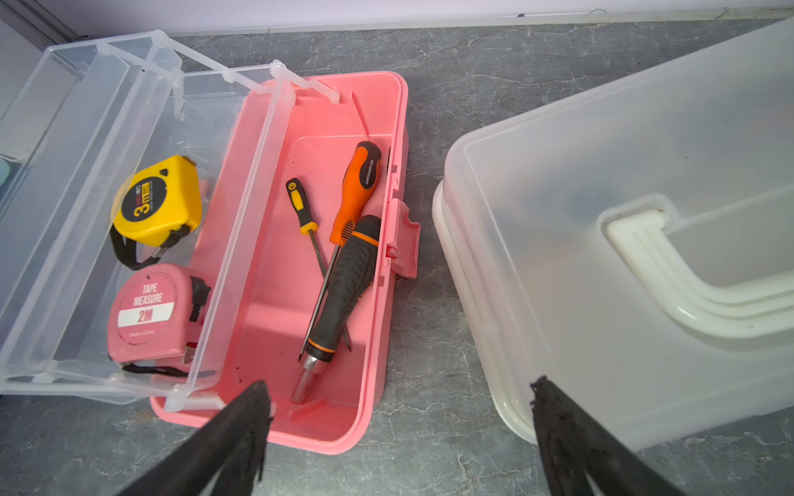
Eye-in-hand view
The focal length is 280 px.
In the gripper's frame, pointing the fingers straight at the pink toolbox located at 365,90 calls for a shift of 1.3 inches left and 3.6 inches up.
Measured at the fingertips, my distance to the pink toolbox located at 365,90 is 9.8 inches.
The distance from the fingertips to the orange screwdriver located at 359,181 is 7.9 inches.
